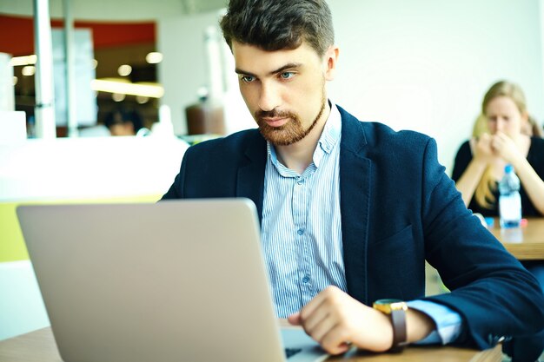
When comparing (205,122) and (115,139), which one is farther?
(205,122)

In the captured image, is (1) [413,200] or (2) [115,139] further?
(2) [115,139]

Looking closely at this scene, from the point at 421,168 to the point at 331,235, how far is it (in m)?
0.24

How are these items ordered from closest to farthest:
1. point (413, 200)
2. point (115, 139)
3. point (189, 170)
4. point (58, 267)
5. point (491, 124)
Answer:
point (58, 267) < point (413, 200) < point (189, 170) < point (115, 139) < point (491, 124)

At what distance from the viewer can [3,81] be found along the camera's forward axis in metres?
2.26

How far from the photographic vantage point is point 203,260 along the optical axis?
0.81 m

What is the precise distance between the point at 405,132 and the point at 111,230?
32.9 inches

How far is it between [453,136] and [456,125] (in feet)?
0.31

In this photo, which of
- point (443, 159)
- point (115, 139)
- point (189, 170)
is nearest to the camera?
point (189, 170)

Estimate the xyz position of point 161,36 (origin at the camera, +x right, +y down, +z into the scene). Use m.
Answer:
(-1.21, -1.57, 7.35)

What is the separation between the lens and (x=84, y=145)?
2396mm

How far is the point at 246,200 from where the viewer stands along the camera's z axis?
0.76 metres

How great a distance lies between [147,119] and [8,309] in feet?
55.3

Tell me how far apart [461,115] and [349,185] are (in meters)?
4.22

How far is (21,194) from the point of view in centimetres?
209

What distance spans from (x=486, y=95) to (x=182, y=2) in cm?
614

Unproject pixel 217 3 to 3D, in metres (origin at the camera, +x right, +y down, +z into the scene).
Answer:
(-0.69, -2.25, 8.55)

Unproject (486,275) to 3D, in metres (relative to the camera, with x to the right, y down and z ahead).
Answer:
(0.38, 0.17, 1.20)

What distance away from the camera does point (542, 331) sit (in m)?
1.26

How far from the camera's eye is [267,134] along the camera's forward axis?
1460mm

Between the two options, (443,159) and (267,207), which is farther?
(443,159)

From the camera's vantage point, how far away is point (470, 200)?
3.38m

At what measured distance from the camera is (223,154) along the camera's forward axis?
165 centimetres
